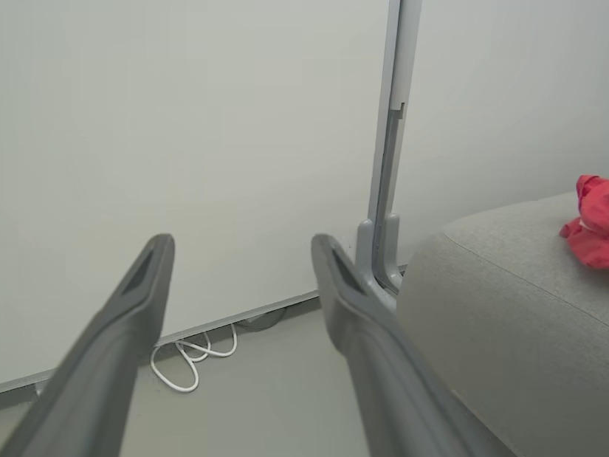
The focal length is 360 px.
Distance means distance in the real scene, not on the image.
How far are the point at (32, 40) and the point at (534, 88) from each other? Reply in plain English.
Answer: Around 112.2 centimetres, point to point.
Could you estimate how far the point at (34, 190) is from the camera? Reply in plain English.
Answer: That's 51.7 centimetres.
Distance, the point at (34, 190) to the point at (502, 197)? Reply in plain English.
Answer: approx 116.6 centimetres
